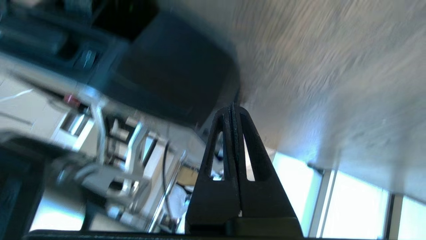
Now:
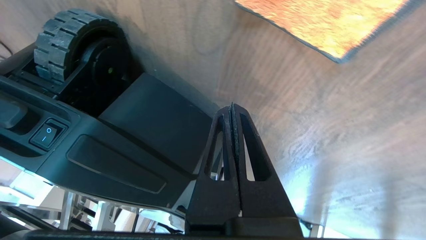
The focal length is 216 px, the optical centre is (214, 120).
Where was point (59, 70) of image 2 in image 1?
[85, 2]
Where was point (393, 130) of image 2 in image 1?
[411, 43]
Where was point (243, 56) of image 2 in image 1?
out of view
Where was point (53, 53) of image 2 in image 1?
out of view
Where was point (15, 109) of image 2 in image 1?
[56, 33]
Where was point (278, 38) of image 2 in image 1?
out of view
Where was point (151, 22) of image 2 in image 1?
out of view
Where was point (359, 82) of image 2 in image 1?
out of view
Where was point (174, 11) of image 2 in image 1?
out of view
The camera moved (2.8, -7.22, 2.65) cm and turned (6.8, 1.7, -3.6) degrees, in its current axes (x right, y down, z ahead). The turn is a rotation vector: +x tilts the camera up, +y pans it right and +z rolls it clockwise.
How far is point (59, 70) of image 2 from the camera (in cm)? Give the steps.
In image 1: (85, 2)
Lens distortion: small
Without the rotation = (85, 2) rotated by (-6.8, -1.7, 3.6) degrees = (91, 24)
Parallax in y = 24 - 70 = -46 px
Pixels from centre = 24 - 120 = -96 px
Depth = (focal length · move down - pixels from centre · move ahead) / parallax = (216 · (-7.22) - (-96) · 2.65) / (-46) = (-1559.52 - (-254.4)) / (-46) = -1305.12 / (-46) = 28.4 cm
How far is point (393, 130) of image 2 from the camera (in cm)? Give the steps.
In image 1: (411, 43)
Lens distortion: small
Without the rotation = (411, 43) rotated by (-6.8, -1.7, 3.6) degrees = (397, 84)
Parallax in y = 84 - 130 = -46 px
Pixels from centre = 84 - 120 = -36 px
Depth = (focal length · move down - pixels from centre · move ahead) / parallax = (216 · (-7.22) - (-36) · 2.65) / (-46) = (-1559.52 - (-95.4)) / (-46) = -1464.12 / (-46) = 31.8 cm
